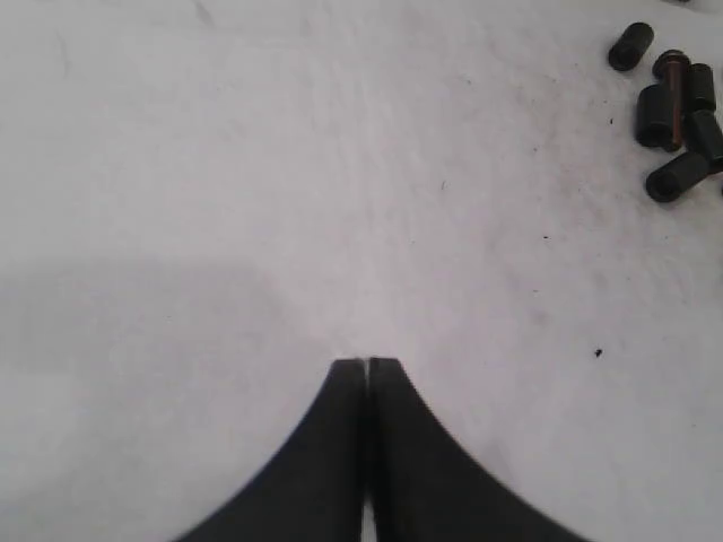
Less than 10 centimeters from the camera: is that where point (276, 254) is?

no

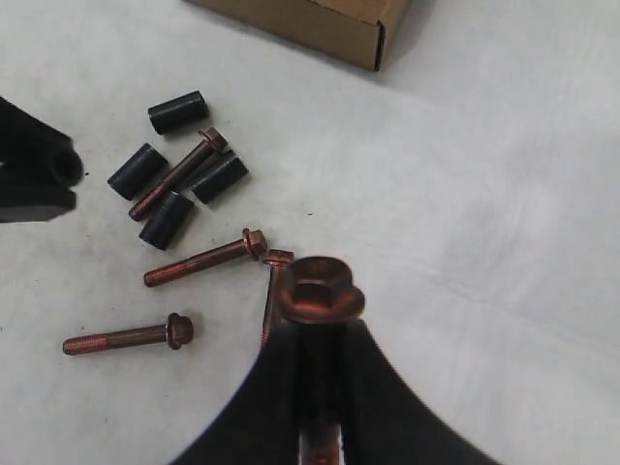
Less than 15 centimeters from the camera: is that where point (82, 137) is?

no

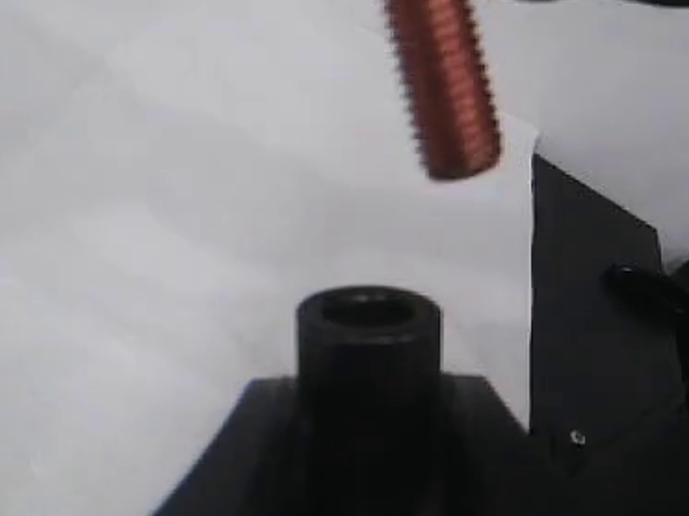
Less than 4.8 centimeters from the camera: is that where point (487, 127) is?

no

